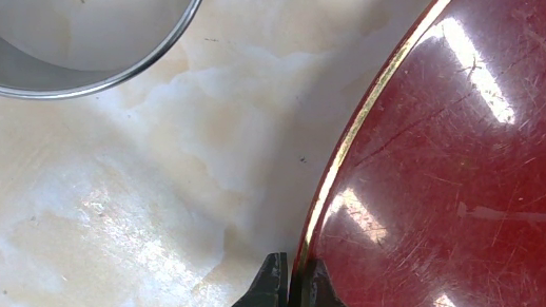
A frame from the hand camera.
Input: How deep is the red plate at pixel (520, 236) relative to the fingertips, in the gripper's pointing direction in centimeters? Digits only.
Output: 1.5
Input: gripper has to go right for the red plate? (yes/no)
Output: yes
